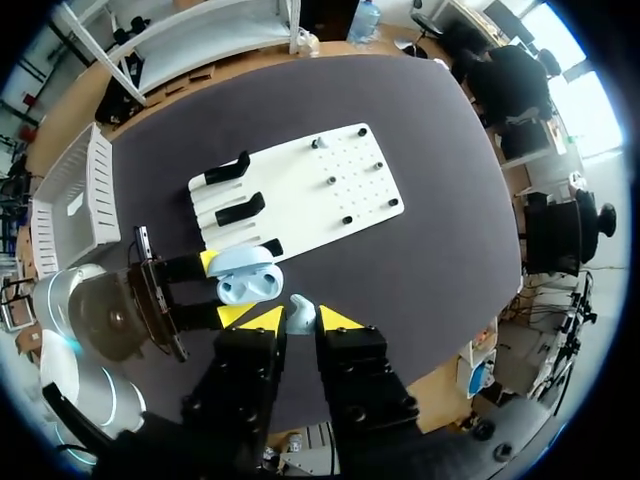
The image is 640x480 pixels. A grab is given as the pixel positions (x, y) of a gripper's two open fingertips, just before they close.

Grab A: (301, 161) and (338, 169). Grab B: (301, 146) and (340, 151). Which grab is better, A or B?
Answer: B

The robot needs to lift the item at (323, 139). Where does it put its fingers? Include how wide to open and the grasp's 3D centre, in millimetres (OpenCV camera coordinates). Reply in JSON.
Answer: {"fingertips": [[307, 147], [335, 149]], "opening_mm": 40, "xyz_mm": [20, -123, 289]}

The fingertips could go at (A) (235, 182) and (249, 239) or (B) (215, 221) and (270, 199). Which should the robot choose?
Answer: B

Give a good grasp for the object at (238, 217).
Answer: [[218, 231], [267, 193]]

